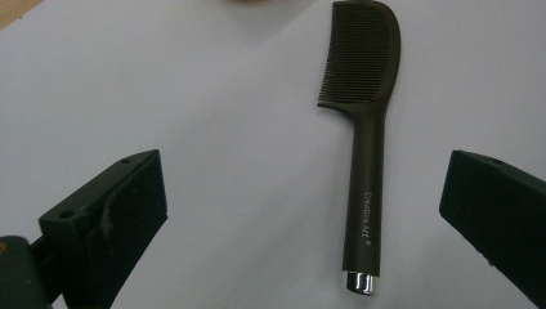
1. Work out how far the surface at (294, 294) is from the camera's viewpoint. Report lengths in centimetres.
16.0
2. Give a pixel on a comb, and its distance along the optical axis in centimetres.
(366, 169), 16.6 centimetres
